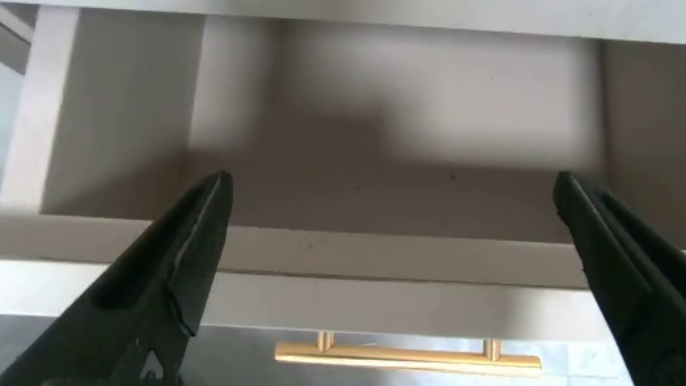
[INFO] more remote of the spot at pixel column 93, row 73 and the spot at pixel column 197, row 172: the spot at pixel column 197, row 172
[INFO] distance from the spot at pixel column 334, row 173 to the spot at pixel column 186, row 322: 270mm
[INFO] the spot at pixel column 255, row 109 distance from the spot at pixel column 448, row 175: 173mm
[INFO] estimated depth of the spot at pixel column 186, row 322: 98mm
